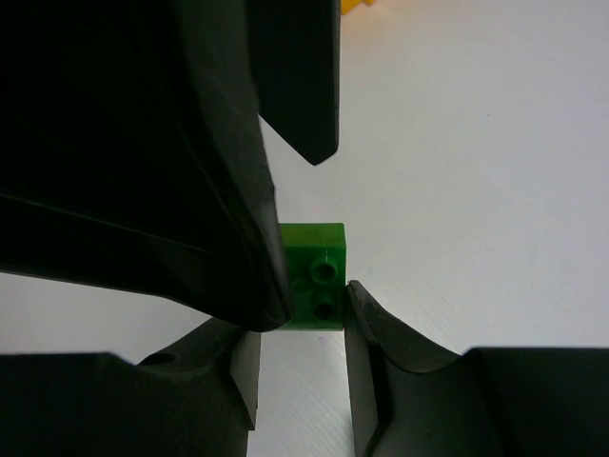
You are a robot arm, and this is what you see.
[INFO] depth reading for the spot at pixel (324,337): 0.306m.
[INFO] the spot at pixel (323,157) camera range: 0.142m.
[INFO] real distance the spot at pixel (562,241) to the spot at pixel (346,96): 0.229m.
[INFO] depth of the spot at pixel (163,264): 0.075m.
[INFO] depth margin the spot at pixel (346,96) over the spot at pixel (266,404): 0.054m.
[INFO] the spot at pixel (562,241) range from camera: 0.316m.
[INFO] Distance (the spot at pixel (266,404), the spot at pixel (323,157)): 0.230m.
[INFO] the spot at pixel (308,259) depth (from camera): 0.127m.
